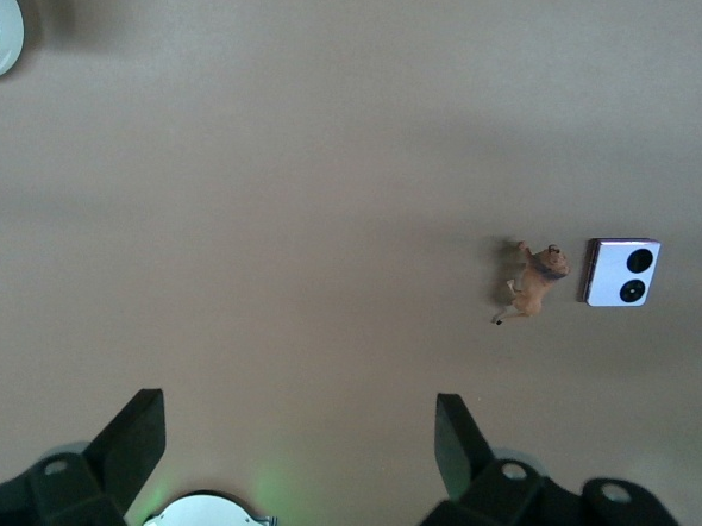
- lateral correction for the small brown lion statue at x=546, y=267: right
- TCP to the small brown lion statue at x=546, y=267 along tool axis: 33 centimeters
